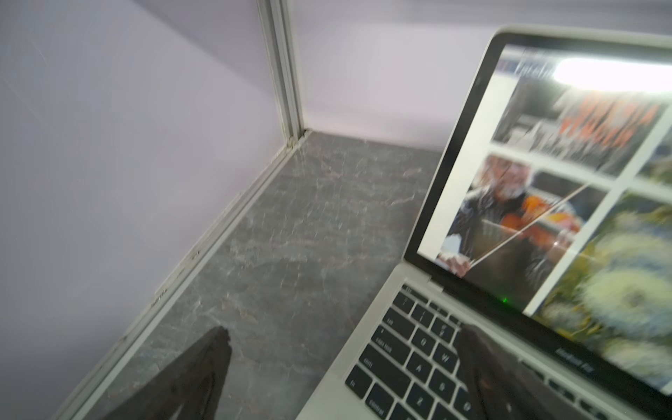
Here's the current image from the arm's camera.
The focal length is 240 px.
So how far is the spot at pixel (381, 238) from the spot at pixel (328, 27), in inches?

About 13.7 in

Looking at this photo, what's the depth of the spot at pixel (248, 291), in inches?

About 9.9 in

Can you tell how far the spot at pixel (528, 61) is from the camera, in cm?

About 18.1 cm

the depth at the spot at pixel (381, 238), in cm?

About 29.0 cm

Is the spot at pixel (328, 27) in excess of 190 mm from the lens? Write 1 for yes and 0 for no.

1

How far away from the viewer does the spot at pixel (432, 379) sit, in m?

About 0.188 m

